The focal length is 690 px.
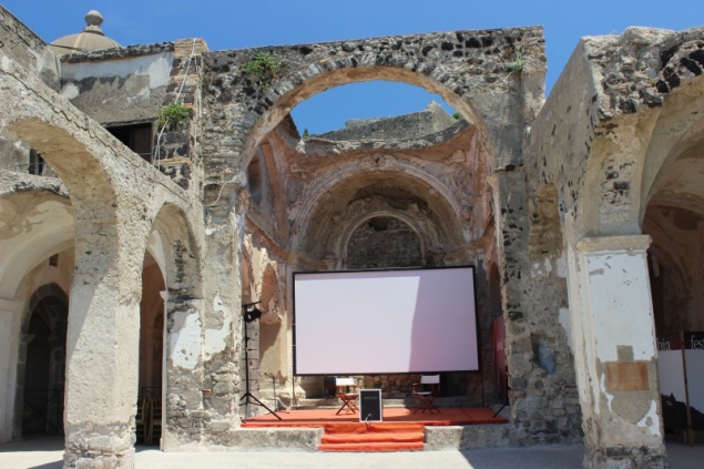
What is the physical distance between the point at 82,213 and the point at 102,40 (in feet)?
31.1

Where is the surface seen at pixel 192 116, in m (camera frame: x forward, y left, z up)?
(11.05, 2.57, 1.90)

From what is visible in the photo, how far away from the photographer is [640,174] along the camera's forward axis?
24.0ft

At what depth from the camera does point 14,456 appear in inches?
396

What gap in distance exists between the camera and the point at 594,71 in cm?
720

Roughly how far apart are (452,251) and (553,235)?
6.41 metres

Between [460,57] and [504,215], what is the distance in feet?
9.00

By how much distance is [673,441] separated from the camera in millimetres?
9961

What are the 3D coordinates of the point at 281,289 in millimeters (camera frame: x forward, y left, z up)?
(15688, 1624, -1269)

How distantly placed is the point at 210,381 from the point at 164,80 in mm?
5056

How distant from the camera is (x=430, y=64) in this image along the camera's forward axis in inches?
440

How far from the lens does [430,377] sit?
13.1 m

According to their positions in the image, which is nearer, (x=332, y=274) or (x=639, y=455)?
(x=639, y=455)

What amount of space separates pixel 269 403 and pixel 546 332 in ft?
21.2

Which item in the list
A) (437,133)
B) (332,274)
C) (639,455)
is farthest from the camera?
(437,133)

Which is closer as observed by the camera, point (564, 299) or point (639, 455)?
point (639, 455)

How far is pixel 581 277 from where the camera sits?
303 inches

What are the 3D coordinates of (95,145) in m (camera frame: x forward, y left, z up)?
(7.54, 2.82, 0.97)

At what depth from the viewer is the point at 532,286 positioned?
33.9ft

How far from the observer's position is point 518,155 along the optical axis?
10688 millimetres

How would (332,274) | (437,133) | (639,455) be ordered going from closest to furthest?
1. (639,455)
2. (332,274)
3. (437,133)

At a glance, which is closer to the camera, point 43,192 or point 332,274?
point 43,192

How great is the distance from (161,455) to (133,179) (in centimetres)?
420
